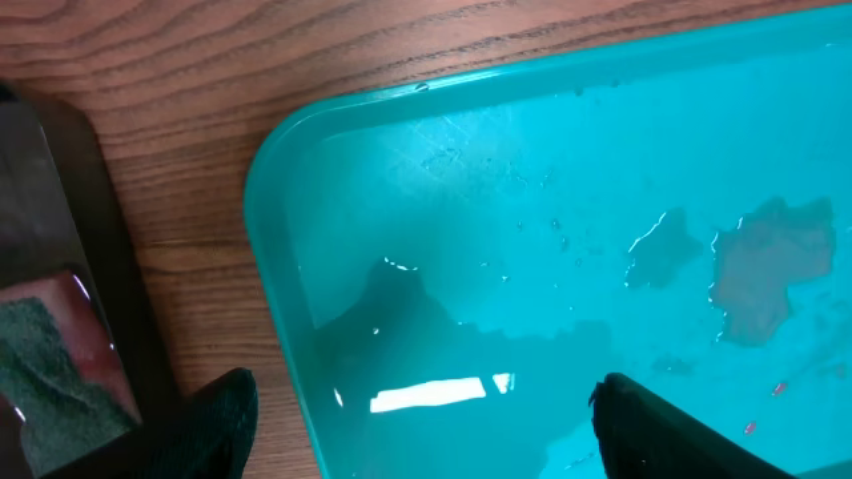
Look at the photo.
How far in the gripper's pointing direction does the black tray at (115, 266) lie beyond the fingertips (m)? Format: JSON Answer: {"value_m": 0.084}
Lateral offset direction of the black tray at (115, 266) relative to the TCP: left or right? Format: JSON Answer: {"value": "left"}
